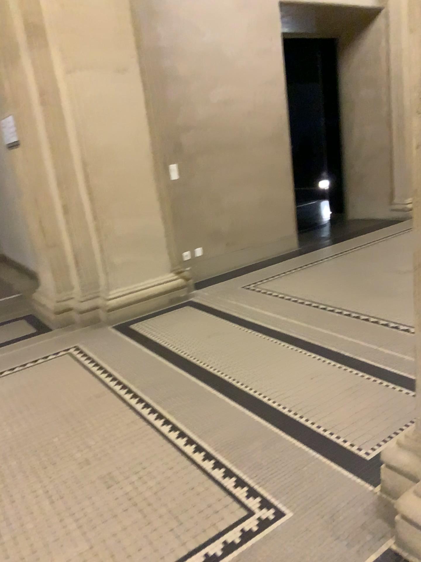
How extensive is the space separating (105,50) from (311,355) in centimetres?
284

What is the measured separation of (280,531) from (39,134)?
3406mm

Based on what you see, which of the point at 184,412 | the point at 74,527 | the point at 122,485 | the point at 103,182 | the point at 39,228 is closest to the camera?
the point at 74,527

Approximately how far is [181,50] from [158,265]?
6.97 feet

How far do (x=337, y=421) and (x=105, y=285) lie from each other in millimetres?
2499

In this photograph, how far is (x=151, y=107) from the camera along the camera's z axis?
436 centimetres

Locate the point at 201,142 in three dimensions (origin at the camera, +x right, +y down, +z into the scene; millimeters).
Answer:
(-80, -1363, 4820)

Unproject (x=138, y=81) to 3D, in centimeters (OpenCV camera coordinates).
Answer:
(-60, -161, 390)

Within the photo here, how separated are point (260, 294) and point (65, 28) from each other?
2.66 meters

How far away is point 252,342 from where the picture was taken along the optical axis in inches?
130

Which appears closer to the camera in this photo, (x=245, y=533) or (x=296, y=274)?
(x=245, y=533)

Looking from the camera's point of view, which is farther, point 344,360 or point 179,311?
point 179,311

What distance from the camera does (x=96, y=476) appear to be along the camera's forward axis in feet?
6.92

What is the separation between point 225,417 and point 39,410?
3.75ft

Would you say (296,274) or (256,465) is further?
(296,274)

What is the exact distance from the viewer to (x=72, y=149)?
379 cm

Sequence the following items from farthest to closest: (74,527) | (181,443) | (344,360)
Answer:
(344,360), (181,443), (74,527)

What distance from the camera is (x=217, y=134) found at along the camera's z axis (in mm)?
4930

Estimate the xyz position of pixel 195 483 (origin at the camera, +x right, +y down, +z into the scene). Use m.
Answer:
(-0.06, 0.89, 1.99)

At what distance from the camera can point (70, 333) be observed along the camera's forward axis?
12.9 ft

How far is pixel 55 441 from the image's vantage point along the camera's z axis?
243 centimetres

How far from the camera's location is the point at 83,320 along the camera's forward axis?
13.6 ft

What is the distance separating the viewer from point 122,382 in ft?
9.73
